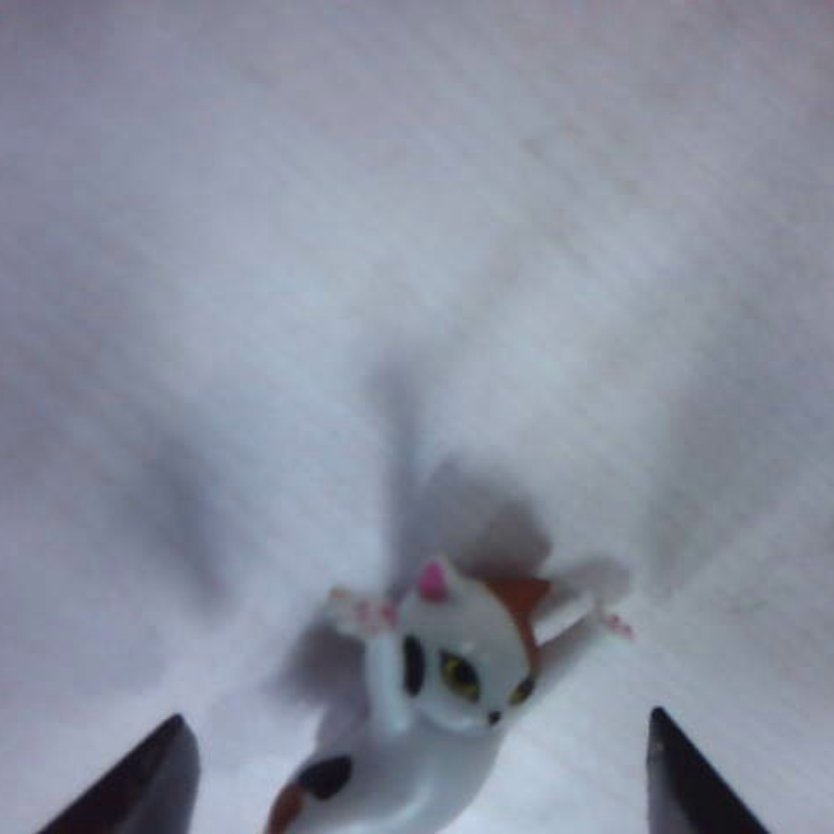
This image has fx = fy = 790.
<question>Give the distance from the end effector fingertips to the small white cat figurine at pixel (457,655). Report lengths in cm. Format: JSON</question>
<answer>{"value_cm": 0.9}</answer>
